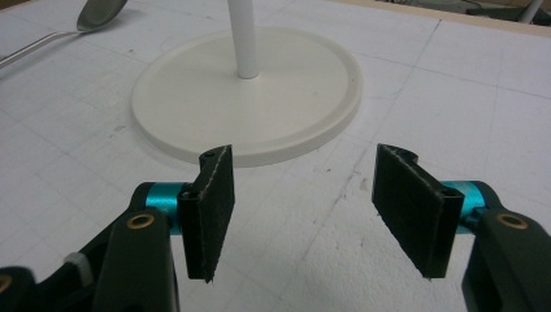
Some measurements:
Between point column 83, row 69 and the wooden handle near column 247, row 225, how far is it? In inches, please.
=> I can't find the wooden handle in this picture.
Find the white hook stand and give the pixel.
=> column 248, row 98
